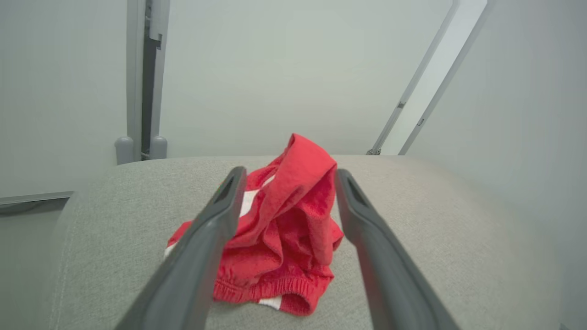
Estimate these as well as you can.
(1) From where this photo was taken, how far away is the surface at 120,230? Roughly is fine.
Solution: 235 mm
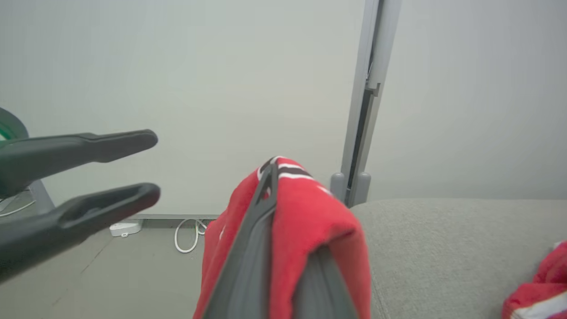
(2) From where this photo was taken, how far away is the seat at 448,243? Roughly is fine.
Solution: 283 mm
